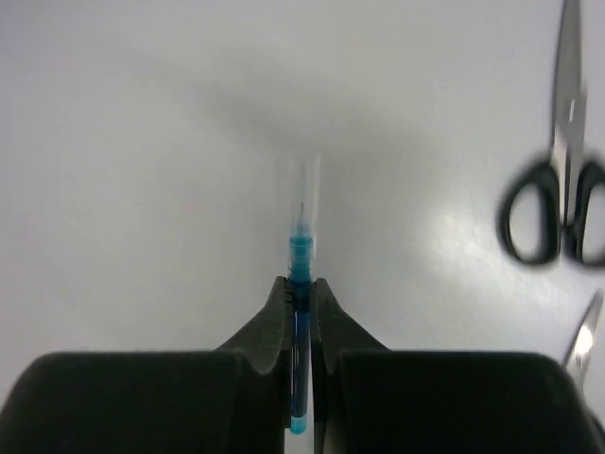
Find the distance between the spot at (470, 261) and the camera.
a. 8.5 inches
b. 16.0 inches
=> a
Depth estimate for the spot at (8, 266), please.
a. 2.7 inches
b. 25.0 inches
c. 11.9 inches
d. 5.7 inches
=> c
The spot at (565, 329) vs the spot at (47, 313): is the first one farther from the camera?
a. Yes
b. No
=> b
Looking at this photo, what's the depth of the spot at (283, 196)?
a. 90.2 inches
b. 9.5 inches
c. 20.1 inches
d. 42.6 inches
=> b
